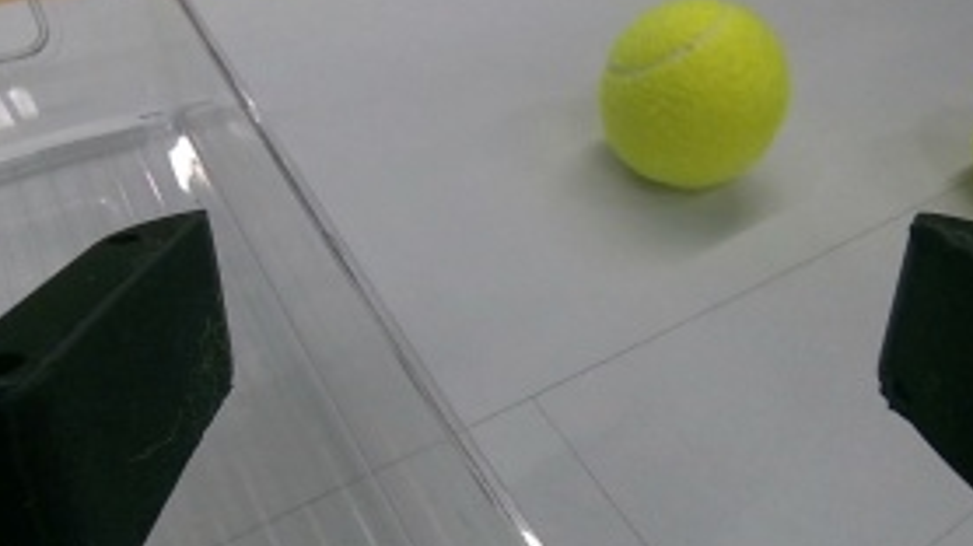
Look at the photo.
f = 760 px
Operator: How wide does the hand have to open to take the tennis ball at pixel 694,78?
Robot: Probably around 6.2 centimetres.
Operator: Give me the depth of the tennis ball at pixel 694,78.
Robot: The depth is 24.3 centimetres.
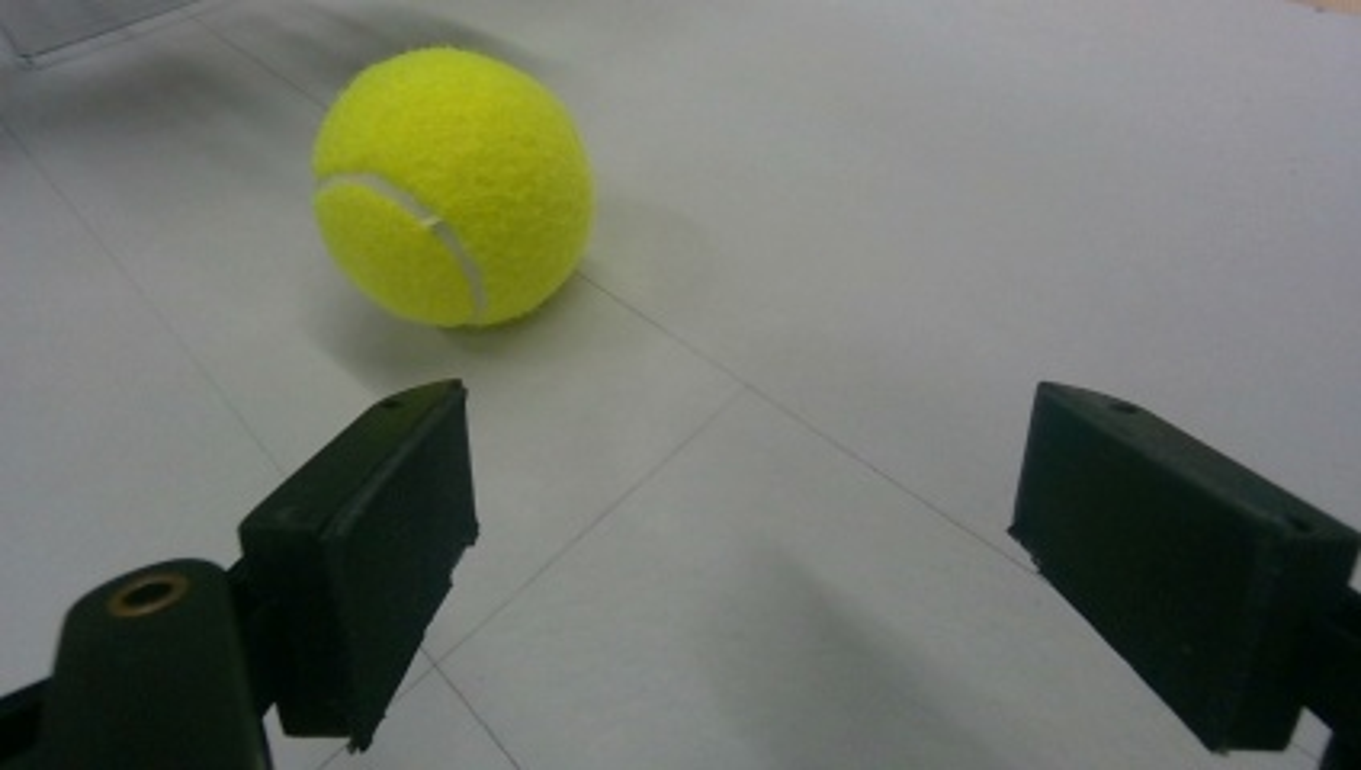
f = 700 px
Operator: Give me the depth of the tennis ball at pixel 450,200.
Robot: The depth is 14.8 centimetres.
